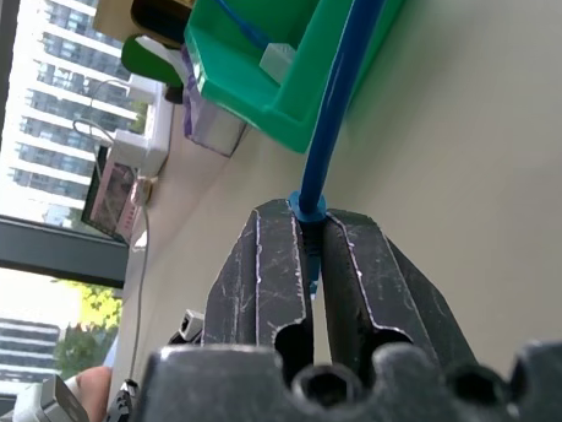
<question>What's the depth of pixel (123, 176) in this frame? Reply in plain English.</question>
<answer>From where the picture was taken, pixel (123, 176) is about 798 mm away.</answer>
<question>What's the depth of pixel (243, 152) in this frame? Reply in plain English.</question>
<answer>From where the picture was taken, pixel (243, 152) is about 422 mm away.</answer>
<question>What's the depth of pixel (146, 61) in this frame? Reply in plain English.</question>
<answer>From where the picture was taken, pixel (146, 61) is about 515 mm away.</answer>
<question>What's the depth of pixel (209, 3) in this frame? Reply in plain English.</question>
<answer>From where the picture was taken, pixel (209, 3) is about 348 mm away.</answer>
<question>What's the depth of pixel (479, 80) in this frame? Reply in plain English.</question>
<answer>From where the picture was taken, pixel (479, 80) is about 186 mm away.</answer>
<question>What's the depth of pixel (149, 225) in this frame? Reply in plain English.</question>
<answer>From where the picture was taken, pixel (149, 225) is about 742 mm away.</answer>
